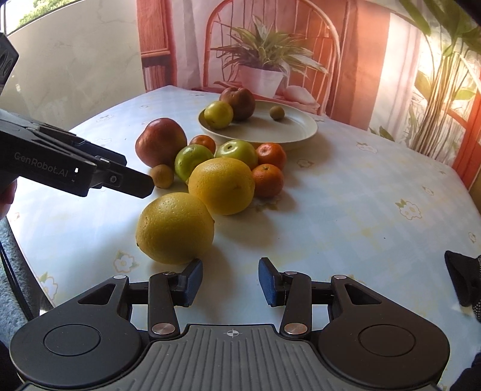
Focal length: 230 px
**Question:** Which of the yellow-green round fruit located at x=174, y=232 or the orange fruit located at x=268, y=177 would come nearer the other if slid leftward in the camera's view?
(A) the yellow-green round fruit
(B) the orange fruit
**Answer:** (B)

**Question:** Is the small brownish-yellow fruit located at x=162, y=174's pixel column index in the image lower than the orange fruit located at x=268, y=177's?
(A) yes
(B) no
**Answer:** (A)

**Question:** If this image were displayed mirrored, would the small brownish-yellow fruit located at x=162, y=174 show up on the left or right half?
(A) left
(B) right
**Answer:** (B)

